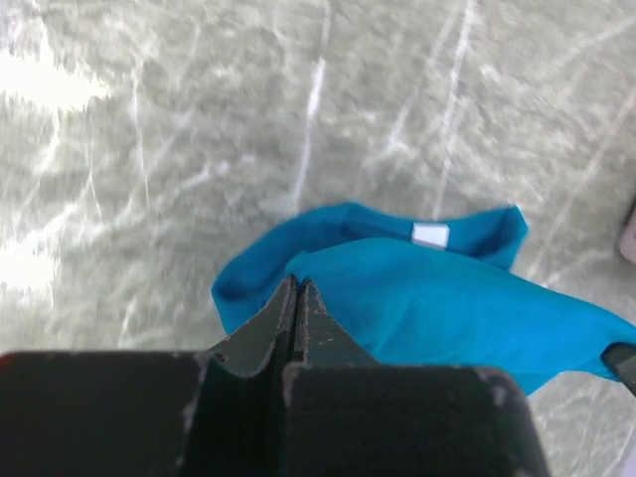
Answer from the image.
(1) Quick one: depth of pixel column 302, row 114?
Solution: The camera is 8.6 inches from pixel column 302, row 114.
(2) Quick one: depth of pixel column 280, row 45?
Solution: The camera is 8.0 inches from pixel column 280, row 45.
(3) Quick one: depth of pixel column 224, row 237?
Solution: The camera is 8.6 inches from pixel column 224, row 237.
(4) Quick one: depth of pixel column 310, row 203?
Solution: The camera is 9.2 inches from pixel column 310, row 203.
(5) Quick one: depth of pixel column 527, row 287?
Solution: The camera is 8.3 inches from pixel column 527, row 287.
(6) Quick one: depth of pixel column 291, row 280?
Solution: The camera is 5.5 inches from pixel column 291, row 280.
